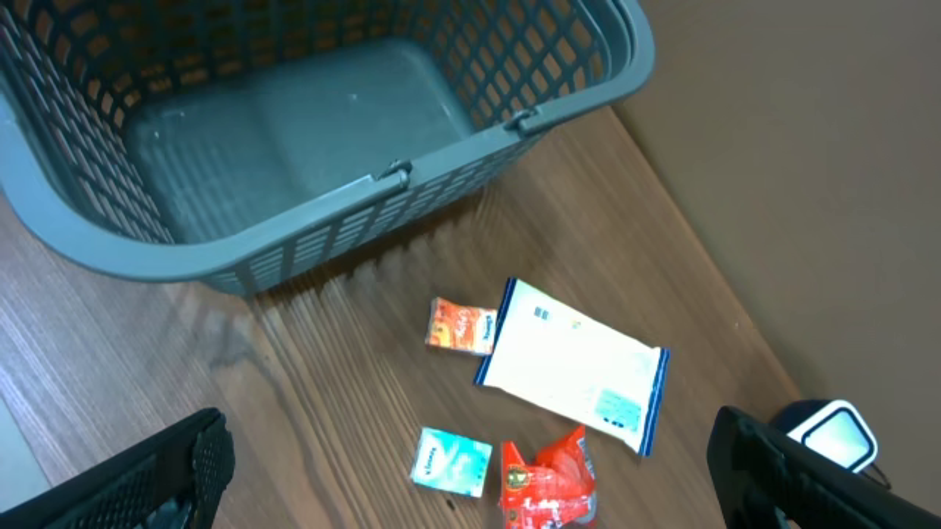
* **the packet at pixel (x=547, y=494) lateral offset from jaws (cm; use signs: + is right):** 7.7
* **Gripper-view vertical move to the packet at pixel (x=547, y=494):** down
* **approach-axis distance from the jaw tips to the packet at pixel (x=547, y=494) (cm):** 25.8
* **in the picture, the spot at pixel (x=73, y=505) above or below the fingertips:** below
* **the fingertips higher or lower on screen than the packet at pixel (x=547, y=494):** higher
